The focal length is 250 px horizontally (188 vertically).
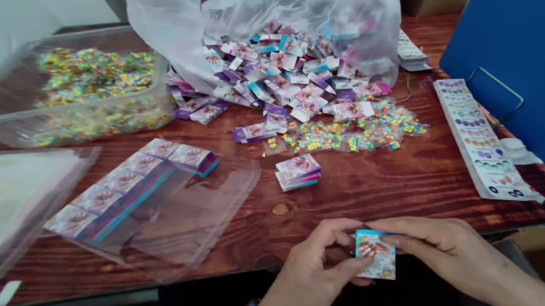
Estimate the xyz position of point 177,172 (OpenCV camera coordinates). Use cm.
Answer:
(-16.6, 4.4, 48.7)

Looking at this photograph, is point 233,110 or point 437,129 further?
point 233,110

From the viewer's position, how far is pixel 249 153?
1.584 ft

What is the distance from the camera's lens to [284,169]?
0.389 meters

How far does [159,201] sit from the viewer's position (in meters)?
0.447

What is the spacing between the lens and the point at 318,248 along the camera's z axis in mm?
259

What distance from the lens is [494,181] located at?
34.2 centimetres

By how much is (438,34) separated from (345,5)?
0.455m

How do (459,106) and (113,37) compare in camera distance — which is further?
(113,37)

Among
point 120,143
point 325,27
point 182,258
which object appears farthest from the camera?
point 120,143

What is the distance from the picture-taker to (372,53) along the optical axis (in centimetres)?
51.6

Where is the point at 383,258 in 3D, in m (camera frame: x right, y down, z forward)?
(0.117, 0.148, 0.269)

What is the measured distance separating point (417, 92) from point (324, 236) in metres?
0.502

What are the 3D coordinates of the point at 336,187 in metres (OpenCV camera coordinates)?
(0.104, 0.074, 0.408)

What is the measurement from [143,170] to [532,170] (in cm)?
62.9

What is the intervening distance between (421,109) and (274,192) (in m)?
0.387

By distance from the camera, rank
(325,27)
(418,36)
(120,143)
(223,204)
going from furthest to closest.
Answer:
(418,36), (120,143), (325,27), (223,204)

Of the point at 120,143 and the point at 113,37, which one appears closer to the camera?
the point at 120,143

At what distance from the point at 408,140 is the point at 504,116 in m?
0.195

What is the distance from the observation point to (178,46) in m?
0.500

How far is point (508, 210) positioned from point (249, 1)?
0.737 m

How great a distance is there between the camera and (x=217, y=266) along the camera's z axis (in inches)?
14.09

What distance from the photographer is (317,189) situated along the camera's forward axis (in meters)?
0.412
